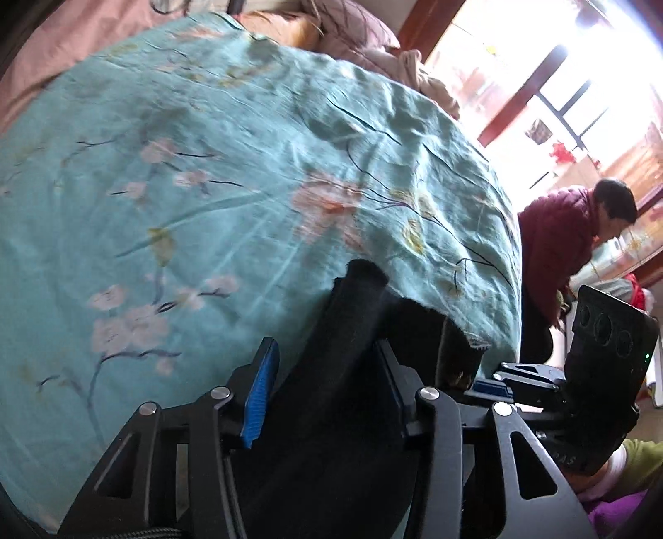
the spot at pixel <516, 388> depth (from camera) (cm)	12.9
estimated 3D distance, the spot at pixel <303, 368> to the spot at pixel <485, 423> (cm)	7.1
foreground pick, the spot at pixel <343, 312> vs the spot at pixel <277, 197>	spot at pixel <343, 312>
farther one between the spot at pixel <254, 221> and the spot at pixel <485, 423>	spot at pixel <254, 221>
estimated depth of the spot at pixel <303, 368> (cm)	9.7
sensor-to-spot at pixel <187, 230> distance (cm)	13.8
